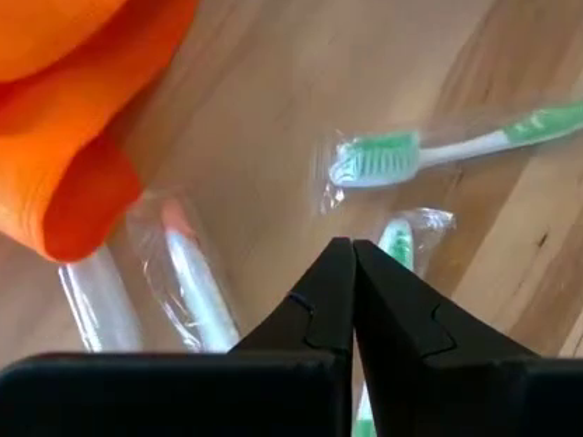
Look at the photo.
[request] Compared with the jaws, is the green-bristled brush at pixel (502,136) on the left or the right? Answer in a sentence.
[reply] To grasp the green-bristled brush at pixel (502,136), the jaws have to slide right.
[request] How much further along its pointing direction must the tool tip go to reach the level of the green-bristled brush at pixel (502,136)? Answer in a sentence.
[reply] In the gripper's forward direction, the gap from the tips to the green-bristled brush at pixel (502,136) measures 5.9 cm.
